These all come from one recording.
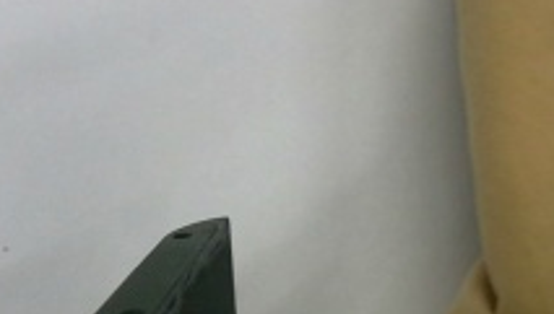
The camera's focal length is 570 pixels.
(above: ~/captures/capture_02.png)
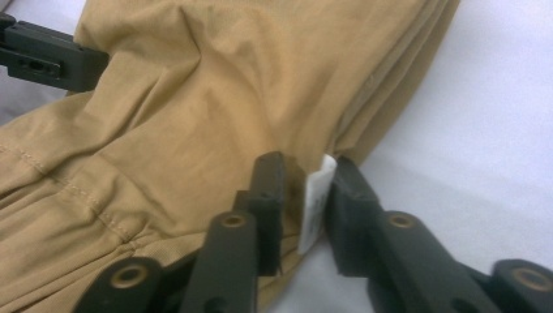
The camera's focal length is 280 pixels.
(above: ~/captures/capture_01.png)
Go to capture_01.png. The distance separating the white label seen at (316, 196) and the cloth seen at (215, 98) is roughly 7.1 cm.
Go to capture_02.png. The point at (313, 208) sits 16.5 cm from the camera.
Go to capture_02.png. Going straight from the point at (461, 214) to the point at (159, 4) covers 11.7 cm.
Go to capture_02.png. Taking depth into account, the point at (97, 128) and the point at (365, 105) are 8.2 cm apart.
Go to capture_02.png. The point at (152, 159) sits 16.4 cm from the camera.
